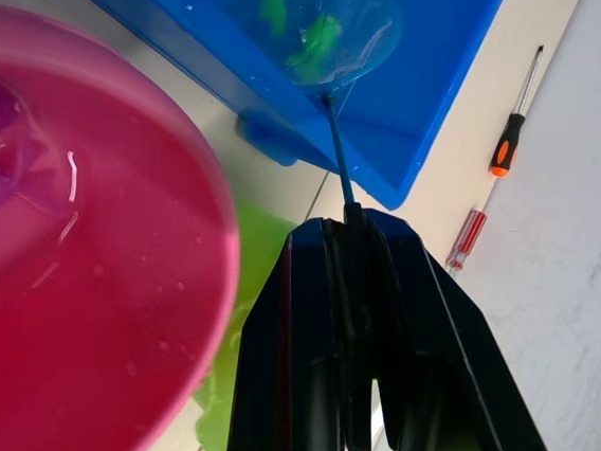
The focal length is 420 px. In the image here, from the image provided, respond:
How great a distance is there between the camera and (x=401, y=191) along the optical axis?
183 millimetres

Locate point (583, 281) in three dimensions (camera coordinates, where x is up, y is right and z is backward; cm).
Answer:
(-6.7, 34.2, -48.7)

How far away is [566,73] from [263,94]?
56.0 cm

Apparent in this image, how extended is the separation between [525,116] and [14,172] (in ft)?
1.861

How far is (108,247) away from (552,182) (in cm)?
52.8

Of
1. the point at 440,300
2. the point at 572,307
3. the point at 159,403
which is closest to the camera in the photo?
the point at 440,300

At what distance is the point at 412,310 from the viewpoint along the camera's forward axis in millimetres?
60

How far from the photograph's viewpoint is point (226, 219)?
0.419 feet

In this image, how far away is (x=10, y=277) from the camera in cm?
15.1

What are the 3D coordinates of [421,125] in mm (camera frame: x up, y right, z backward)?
(46, 56, -189)

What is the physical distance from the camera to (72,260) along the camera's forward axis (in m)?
0.159

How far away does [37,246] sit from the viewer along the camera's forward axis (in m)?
0.154

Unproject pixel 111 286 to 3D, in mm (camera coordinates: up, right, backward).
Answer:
(-22, -70, -155)

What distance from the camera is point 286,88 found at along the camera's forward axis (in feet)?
0.386

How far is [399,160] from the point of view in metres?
0.188

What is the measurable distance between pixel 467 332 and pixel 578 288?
534 mm

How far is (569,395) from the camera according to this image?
473mm

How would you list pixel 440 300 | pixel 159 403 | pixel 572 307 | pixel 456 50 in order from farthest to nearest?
pixel 572 307 → pixel 456 50 → pixel 159 403 → pixel 440 300

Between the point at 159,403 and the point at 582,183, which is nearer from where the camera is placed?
the point at 159,403

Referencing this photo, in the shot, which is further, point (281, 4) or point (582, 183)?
point (582, 183)

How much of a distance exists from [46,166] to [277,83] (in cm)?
8.9

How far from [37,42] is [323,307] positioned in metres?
0.069

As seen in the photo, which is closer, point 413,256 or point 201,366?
point 413,256
